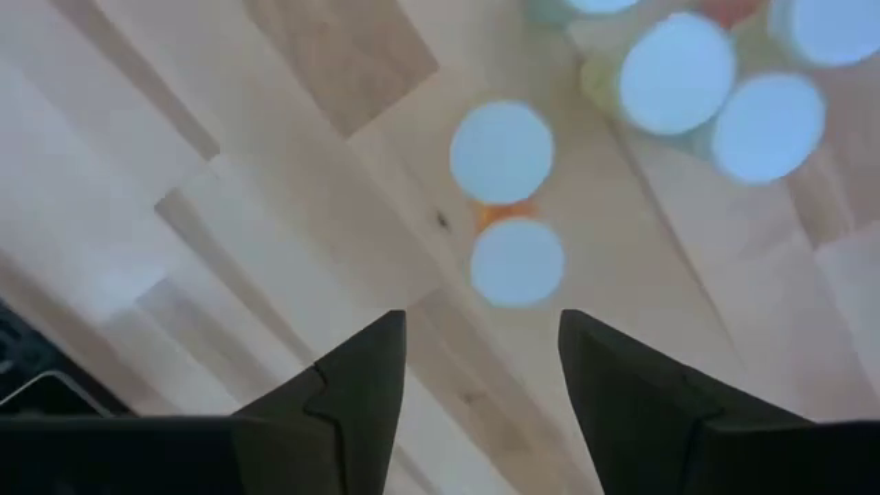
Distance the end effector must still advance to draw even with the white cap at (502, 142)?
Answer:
0.019 meters
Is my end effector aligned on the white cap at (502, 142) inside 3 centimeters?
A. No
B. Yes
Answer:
A
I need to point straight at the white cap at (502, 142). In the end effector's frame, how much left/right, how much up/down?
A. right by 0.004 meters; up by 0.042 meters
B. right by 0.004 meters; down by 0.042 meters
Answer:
A
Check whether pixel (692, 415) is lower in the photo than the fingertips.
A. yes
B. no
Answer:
A
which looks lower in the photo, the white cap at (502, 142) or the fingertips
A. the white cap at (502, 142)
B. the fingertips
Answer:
B
